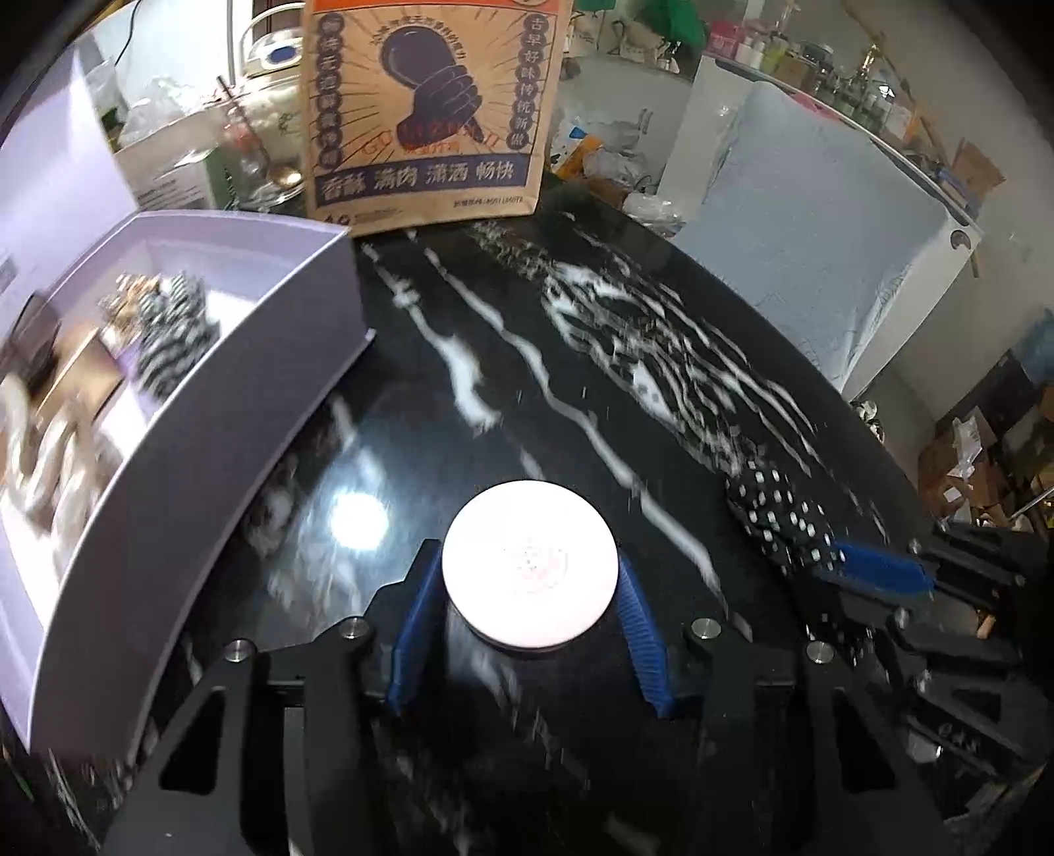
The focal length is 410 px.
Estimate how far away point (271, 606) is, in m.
0.108
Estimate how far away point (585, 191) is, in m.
0.297
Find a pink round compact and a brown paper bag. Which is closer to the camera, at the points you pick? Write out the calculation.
Pink round compact: at (528, 554), depth ≈ 10.7 cm
Brown paper bag: at (459, 143), depth ≈ 18.8 cm
Comparison: 10.7 < 18.8
Closer: pink round compact
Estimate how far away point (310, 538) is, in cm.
12.2
